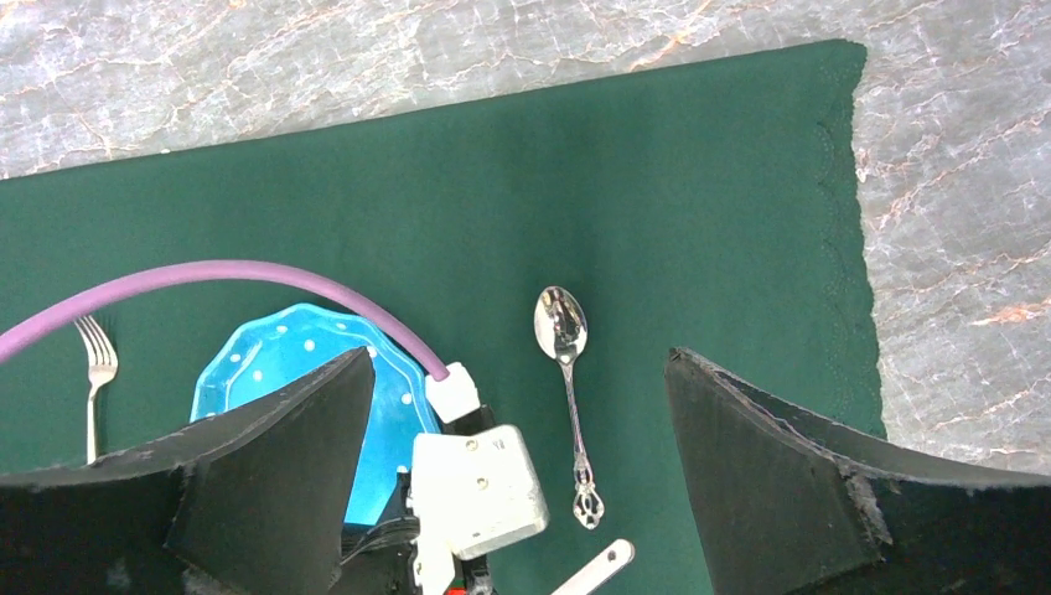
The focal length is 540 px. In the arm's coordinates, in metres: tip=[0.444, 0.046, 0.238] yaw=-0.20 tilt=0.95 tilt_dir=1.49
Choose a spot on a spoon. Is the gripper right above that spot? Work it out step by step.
Spoon: pixel (559, 325)
Going straight down, the gripper lands at: (574, 342)
Gap right in the image ≈ -0.009 m
Gap up in the image ≈ 0.011 m
Image right, in the arm's axes = (cos(yaw), sin(yaw)) = (cos(-0.20), sin(-0.20)) = (0.980, -0.199)
Image up, in the arm's axes = (-sin(yaw), cos(yaw)) = (0.199, 0.980)
Move = gap right × image right + gap up × image up = -0.009 × (0.980, -0.199) + 0.011 × (0.199, 0.980) = (-0.007, 0.013) m
Target = tip + move = (0.444, 0.046) + (-0.007, 0.013) = (0.437, 0.059) m
Length of the move = √((-0.007)² + 0.013²) = 0.015 m
Lined up (within 0.02 m)? 0.015 < 0.02, so yes
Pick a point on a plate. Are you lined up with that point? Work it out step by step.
Plate: pixel (279, 346)
Going straight down, the gripper lands at: (574, 342)
Gap right in the image ≈ -0.218 m
Gap up in the image ≈ -0.004 m
Image right, in the arm's axes = (cos(yaw), sin(yaw)) = (cos(-0.20), sin(-0.20)) = (0.980, -0.199)
Image up, in the arm's axes = (-sin(yaw), cos(yaw)) = (0.199, 0.980)
Move = gap right × image right + gap up × image up = -0.218 × (0.980, -0.199) + (-0.004) × (0.199, 0.980) = (-0.214, 0.039) m
Target = tip + move = (0.444, 0.046) + (-0.214, 0.039) = (0.230, 0.085) m
Length of the move = √((-0.214)² + 0.039²) = 0.218 m
Lined up (within 0.02 m)? 0.218 ≥ 0.02, so no
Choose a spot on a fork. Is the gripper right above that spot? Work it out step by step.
Fork: pixel (97, 341)
Going straight down, the gripper lands at: (574, 342)
Gap right in the image ≈ -0.385 m
Gap up in the image ≈ -0.002 m
Image right, in the arm's axes = (cos(yaw), sin(yaw)) = (cos(-0.20), sin(-0.20)) = (0.980, -0.199)
Image up, in the arm's axes = (-sin(yaw), cos(yaw)) = (0.199, 0.980)
Move = gap right × image right + gap up × image up = -0.385 × (0.980, -0.199) + (-0.002) × (0.199, 0.980) = (-0.378, 0.075) m
Target = tip + move = (0.444, 0.046) + (-0.378, 0.075) = (0.066, 0.121) m
Length of the move = √((-0.378)² + 0.075²) = 0.385 m
Lined up (within 0.02 m)? 0.385 ≥ 0.02, so no
